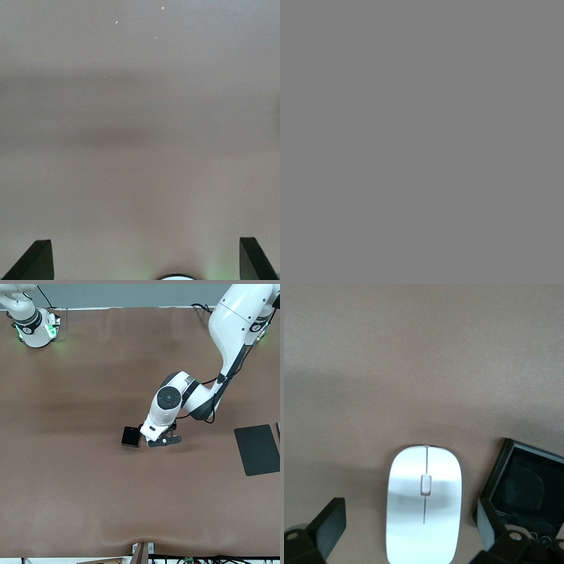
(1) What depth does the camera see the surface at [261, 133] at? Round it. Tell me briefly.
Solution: In this image, the depth of the surface at [261, 133] is roughly 58 centimeters.
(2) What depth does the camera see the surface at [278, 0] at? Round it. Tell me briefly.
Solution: In this image, the depth of the surface at [278, 0] is roughly 50 centimeters.
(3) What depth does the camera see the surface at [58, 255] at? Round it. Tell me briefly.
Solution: In this image, the depth of the surface at [58, 255] is roughly 72 centimeters.
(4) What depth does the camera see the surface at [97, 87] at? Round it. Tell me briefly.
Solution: In this image, the depth of the surface at [97, 87] is roughly 58 centimeters.
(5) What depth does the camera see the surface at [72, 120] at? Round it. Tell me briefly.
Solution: In this image, the depth of the surface at [72, 120] is roughly 61 centimeters.
